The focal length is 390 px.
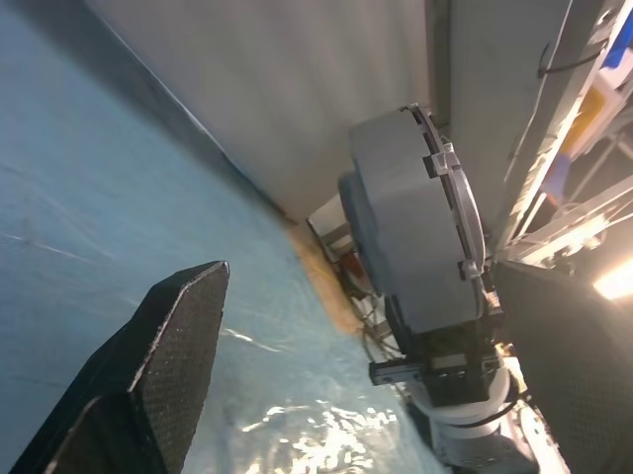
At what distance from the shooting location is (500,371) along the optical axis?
22.2 centimetres

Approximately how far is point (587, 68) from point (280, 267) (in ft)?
1.485

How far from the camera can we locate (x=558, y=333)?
7.7 centimetres

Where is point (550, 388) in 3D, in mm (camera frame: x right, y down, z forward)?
(47, 30, 78)

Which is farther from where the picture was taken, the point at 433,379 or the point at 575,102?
the point at 575,102

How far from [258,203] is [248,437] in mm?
550

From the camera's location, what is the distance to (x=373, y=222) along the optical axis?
13.3cm

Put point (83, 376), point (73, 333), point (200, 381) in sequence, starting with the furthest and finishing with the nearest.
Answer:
1. point (73, 333)
2. point (200, 381)
3. point (83, 376)

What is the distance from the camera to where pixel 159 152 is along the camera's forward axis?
0.449 m

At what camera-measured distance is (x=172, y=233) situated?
0.350m

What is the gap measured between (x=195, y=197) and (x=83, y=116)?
156 millimetres

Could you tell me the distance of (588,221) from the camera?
76.8 cm

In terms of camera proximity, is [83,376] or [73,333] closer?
[83,376]

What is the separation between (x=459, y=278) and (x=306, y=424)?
0.269 m

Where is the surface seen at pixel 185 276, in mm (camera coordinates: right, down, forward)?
(-29, 8, 85)

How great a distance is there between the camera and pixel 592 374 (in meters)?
0.067

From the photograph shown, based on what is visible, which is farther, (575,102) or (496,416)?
(575,102)

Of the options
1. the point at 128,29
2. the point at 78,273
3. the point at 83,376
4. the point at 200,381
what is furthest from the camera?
the point at 128,29

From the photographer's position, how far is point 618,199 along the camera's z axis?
2.479 feet

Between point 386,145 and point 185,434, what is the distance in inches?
3.97

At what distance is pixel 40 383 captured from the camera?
15.5 centimetres

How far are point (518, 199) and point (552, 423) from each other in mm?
544

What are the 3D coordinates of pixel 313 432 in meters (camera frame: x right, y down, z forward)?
(-0.004, 0.173, 0.350)
